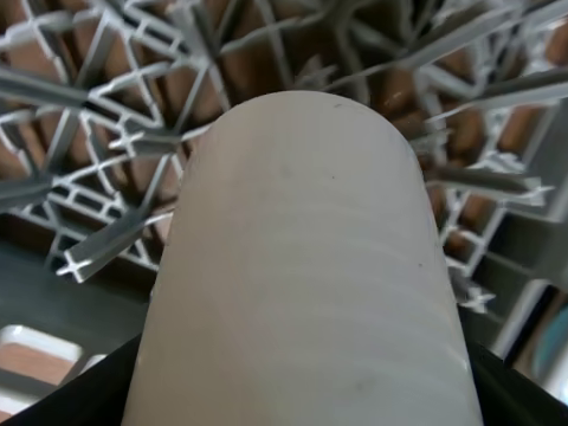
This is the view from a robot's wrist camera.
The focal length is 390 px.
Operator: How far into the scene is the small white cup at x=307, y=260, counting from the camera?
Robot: approx. 2.7 inches
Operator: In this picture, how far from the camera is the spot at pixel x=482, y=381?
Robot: approx. 3.1 inches
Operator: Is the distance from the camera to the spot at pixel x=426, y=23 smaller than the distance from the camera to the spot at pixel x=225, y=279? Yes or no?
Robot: no
